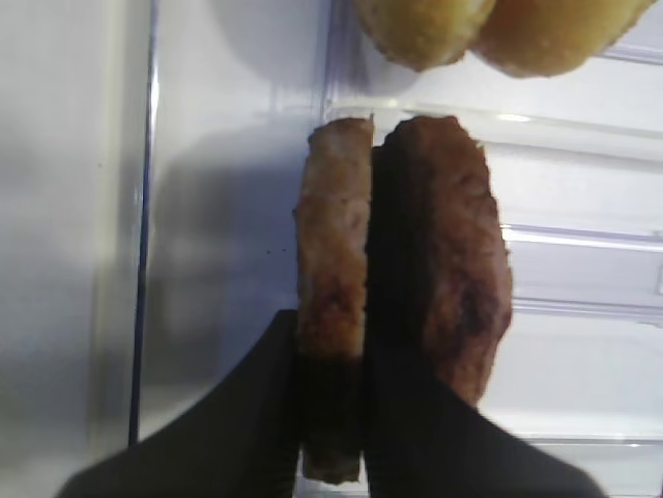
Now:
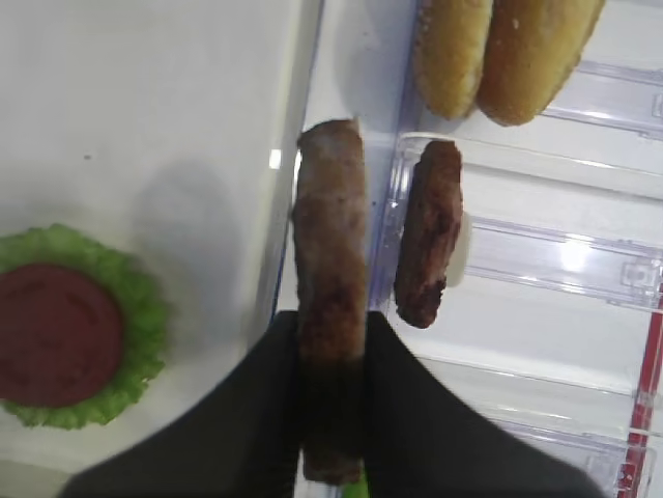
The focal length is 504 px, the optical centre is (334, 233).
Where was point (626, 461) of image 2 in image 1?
out of view
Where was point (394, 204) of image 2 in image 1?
hidden
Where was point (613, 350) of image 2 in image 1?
[646, 385]
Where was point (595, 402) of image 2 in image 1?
[622, 456]
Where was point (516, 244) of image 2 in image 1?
[514, 254]
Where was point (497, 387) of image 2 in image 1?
hidden
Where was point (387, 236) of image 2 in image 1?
hidden
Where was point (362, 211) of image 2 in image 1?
moved
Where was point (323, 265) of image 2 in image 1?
moved
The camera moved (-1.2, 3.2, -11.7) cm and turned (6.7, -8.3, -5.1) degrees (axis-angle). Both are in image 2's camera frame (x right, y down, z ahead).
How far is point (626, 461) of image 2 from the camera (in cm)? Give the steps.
Match in image 1: out of view, so can't triangulate
Estimated depth ≈ 30.4 cm
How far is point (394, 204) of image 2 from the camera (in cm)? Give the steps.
Match in image 1: hidden, so can't triangulate
Estimated depth ≈ 30.2 cm
